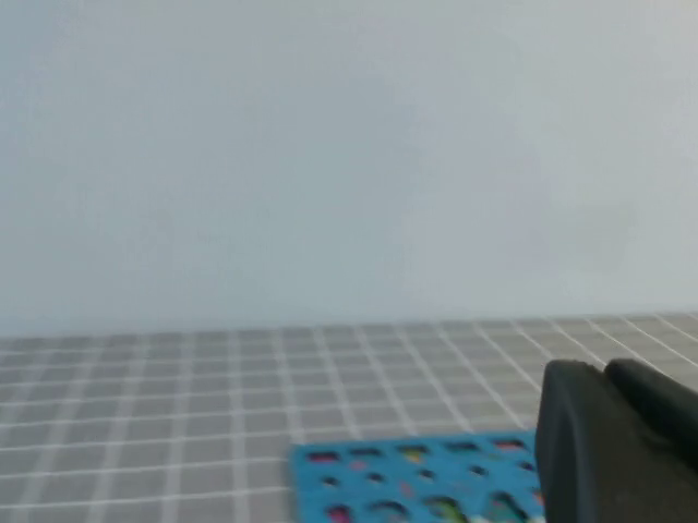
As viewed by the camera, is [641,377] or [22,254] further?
[22,254]

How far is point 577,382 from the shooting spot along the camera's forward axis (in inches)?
4.04

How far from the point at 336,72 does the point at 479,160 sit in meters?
0.19

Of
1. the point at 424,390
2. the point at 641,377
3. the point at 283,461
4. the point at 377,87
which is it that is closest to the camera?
the point at 641,377

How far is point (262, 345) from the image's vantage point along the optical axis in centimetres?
73.1

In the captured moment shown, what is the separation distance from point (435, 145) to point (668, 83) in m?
0.28

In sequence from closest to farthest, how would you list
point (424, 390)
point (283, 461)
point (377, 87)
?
point (283, 461) → point (424, 390) → point (377, 87)

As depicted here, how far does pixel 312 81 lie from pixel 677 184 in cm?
45.4

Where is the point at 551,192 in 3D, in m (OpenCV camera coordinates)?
(0.233, -0.089, 0.777)

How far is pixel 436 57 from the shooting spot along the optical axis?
706 millimetres

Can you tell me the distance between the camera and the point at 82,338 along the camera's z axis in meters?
0.74

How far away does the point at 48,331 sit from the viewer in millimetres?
733

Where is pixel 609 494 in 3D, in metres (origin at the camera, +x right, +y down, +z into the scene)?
(0.027, 0.024, 0.070)

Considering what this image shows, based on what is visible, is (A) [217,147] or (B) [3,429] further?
(A) [217,147]

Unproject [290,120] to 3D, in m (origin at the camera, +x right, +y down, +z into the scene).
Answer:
(-0.064, -0.156, 0.702)

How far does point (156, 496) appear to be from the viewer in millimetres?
466

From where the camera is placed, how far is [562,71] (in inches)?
28.88

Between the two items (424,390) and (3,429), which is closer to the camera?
(3,429)

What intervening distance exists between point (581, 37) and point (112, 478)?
631 millimetres

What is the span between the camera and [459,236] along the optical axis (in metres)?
0.78

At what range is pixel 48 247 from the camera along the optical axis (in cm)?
70.5

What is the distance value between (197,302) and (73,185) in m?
0.18

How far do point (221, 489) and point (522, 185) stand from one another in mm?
484
